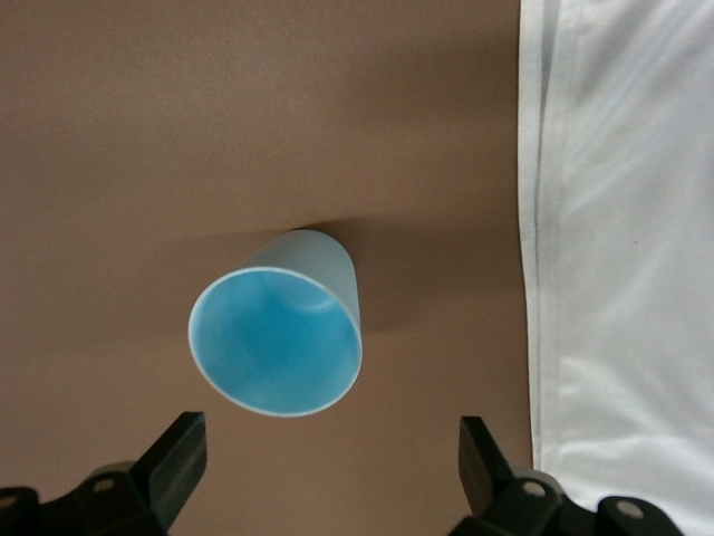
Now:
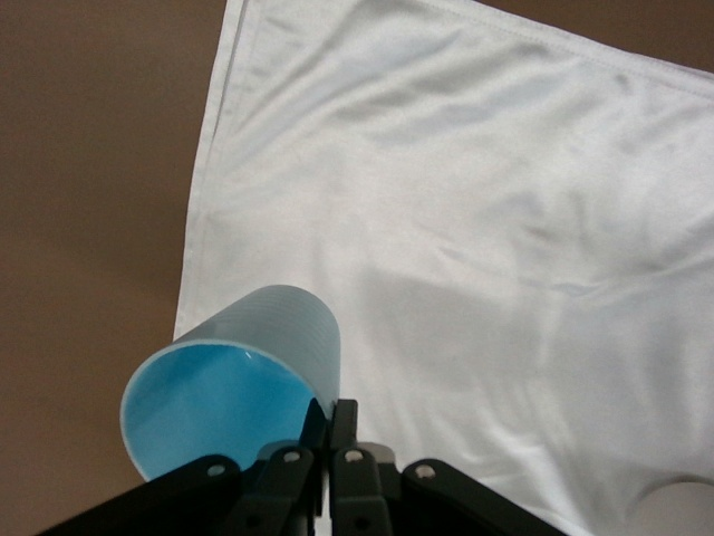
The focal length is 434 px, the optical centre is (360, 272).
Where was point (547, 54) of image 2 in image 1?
out of view
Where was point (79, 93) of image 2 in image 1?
[340, 143]
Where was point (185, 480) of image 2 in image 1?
on the gripper
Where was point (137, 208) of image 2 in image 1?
[450, 254]
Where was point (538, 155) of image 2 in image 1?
out of view
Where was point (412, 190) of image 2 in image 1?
out of view
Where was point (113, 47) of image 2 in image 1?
[370, 63]
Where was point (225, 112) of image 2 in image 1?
[551, 78]
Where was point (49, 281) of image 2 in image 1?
[359, 380]
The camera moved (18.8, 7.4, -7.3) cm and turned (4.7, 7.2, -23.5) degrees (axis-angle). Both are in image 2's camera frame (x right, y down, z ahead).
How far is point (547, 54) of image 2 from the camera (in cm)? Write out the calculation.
Match in image 1: out of view, so can't triangulate
Depth by eye ≈ 27.1 cm
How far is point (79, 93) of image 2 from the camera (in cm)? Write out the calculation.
Match in image 1: (340, 143)
Lens distortion: small
With the camera's turn undone = (340, 143) rotated by (-4.7, -7.2, 23.5) degrees = (333, 171)
Parallax in x = 333 − 79 = 254 px
Pixels from centre = 333 − 360 = -27 px
Depth = (focal length × move right − pixels from centre × move ahead) / parallax = (434 × 18.8 − (-27) × (-7.3)) / 254 = (8159.2 − 197.1) / 254 = 7962.1 / 254 = 31.3 cm
